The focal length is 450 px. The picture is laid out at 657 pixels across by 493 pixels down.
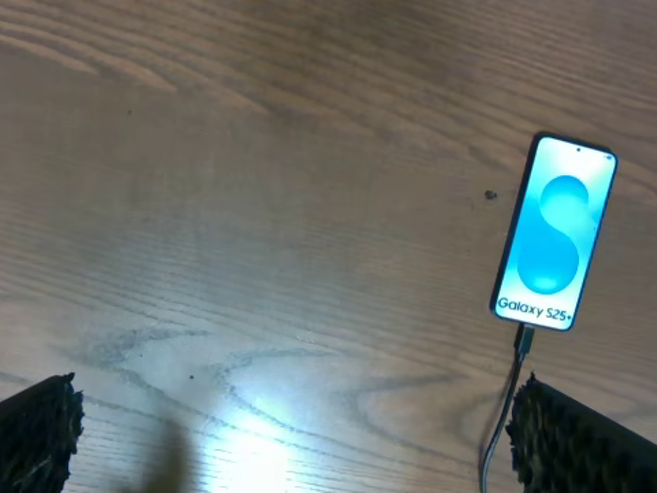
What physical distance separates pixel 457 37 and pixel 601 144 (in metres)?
0.16

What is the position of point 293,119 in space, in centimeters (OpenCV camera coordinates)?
(-2.9, -10.2, 35.6)

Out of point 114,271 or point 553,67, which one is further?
point 553,67

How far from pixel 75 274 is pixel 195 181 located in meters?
0.12

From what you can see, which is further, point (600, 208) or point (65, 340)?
point (600, 208)

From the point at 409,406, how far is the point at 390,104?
0.26 metres

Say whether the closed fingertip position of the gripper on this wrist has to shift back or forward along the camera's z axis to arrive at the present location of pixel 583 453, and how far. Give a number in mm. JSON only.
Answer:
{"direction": "back", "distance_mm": 20}

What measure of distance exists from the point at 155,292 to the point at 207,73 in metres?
0.18

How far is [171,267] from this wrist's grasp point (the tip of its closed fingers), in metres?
0.28

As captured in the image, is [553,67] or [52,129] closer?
[52,129]

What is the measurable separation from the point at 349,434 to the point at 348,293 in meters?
0.12

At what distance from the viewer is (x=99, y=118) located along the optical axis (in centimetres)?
33.1

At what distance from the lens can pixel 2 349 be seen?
0.34 m

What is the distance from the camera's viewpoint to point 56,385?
0.277 feet

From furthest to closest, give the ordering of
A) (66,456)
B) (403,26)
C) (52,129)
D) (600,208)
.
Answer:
(600,208) > (403,26) > (52,129) > (66,456)

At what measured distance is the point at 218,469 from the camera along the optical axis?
37.1 cm

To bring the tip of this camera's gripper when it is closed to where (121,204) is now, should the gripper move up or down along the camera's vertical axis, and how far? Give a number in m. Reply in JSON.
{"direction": "up", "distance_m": 0.067}

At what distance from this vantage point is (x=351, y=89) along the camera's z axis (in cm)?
36.1

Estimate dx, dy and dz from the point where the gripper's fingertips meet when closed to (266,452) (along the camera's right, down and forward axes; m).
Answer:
(-0.047, 0.142, 0.281)

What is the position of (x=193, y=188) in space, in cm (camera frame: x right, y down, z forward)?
(-10.8, -4.6, 34.8)

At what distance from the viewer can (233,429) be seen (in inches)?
14.57

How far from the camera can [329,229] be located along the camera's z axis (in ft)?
1.21

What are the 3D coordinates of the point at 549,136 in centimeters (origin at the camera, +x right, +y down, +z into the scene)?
(18.5, -9.3, 38.5)

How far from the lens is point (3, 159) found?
12.70 inches

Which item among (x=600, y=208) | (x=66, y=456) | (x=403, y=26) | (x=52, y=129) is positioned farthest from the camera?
(x=600, y=208)

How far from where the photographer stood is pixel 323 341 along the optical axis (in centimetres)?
37.5

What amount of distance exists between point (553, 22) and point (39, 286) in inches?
18.65
